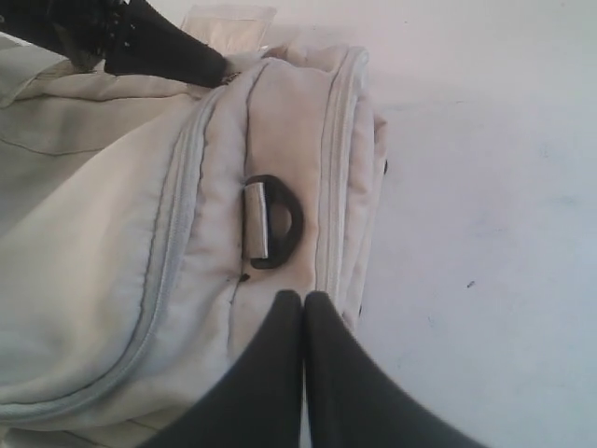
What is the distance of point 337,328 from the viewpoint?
9.6 cm

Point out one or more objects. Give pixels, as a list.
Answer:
- black D-ring (272, 221)

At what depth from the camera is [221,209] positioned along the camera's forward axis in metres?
0.233

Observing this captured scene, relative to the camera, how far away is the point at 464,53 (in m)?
0.478

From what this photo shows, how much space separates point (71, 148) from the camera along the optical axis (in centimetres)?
39.0

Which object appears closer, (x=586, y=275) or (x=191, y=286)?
(x=191, y=286)

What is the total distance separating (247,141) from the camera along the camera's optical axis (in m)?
0.242

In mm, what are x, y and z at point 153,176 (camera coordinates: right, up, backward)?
(-74, 14, -235)

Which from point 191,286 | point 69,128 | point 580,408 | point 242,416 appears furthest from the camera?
point 69,128

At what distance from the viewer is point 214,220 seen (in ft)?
0.756

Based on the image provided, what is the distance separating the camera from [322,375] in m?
0.079

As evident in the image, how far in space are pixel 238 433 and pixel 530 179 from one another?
1.263 ft

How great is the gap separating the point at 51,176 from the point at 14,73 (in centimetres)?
9.7

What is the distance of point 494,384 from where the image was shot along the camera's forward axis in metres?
0.306

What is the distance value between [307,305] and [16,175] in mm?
394

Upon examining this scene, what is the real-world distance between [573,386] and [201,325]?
0.245 m

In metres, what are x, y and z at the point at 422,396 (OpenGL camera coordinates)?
(0.083, -0.128, -0.309)

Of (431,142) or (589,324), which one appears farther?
(431,142)
